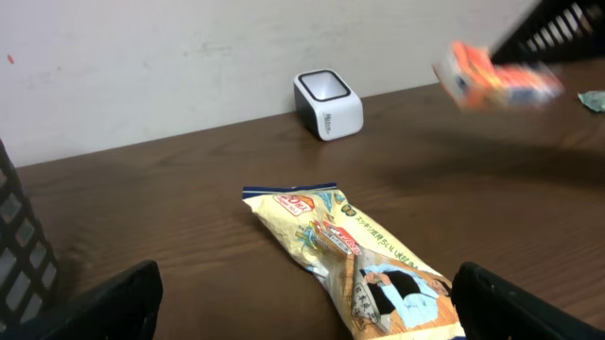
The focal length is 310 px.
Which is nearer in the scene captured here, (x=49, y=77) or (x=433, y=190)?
(x=433, y=190)

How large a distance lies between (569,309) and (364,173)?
0.830 ft

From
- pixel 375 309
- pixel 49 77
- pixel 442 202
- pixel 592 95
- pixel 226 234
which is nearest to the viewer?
pixel 375 309

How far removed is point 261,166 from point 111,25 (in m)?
0.31

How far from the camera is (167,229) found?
0.36 m

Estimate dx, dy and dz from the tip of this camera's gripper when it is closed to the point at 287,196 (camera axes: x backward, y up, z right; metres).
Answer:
(-0.200, 0.009, -0.015)

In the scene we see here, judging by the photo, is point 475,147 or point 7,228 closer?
point 7,228

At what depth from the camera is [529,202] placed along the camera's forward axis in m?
0.36

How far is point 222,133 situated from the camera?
22.25 inches

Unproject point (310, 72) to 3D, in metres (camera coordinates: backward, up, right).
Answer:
(-0.552, 0.177, 0.010)

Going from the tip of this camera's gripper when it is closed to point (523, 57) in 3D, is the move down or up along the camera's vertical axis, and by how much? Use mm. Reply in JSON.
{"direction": "up", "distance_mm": 119}

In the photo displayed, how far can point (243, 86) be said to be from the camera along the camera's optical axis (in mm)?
574

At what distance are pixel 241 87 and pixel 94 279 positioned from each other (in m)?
0.39

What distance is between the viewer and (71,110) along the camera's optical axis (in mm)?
493

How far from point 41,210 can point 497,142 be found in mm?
672

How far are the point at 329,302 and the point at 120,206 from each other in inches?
11.88

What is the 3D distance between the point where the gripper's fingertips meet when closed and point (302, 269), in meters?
0.21

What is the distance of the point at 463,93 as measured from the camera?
0.731 feet

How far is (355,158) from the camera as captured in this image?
470 millimetres

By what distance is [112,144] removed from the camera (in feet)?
1.77

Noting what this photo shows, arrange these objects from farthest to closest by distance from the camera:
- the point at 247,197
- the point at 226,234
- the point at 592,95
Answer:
the point at 592,95, the point at 226,234, the point at 247,197

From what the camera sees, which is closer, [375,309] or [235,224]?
[375,309]

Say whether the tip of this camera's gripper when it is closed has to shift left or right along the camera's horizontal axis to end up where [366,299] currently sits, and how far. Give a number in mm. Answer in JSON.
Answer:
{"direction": "right", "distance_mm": 39}

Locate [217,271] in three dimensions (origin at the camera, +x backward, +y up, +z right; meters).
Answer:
(-0.302, -0.100, -0.086)

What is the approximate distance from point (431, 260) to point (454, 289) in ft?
0.74

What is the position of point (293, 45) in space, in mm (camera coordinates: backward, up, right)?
(-572, 234, -22)

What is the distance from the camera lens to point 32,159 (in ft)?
1.67
